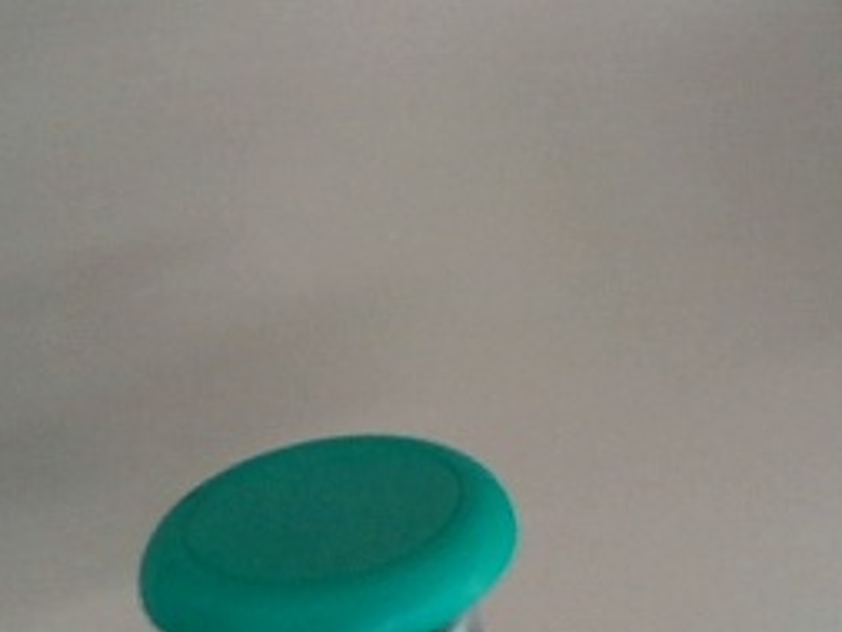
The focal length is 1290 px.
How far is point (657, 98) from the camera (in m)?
0.28
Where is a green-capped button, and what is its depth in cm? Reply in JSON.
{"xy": [324, 553], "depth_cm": 12.9}
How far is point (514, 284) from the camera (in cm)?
29.6
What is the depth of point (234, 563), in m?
0.13
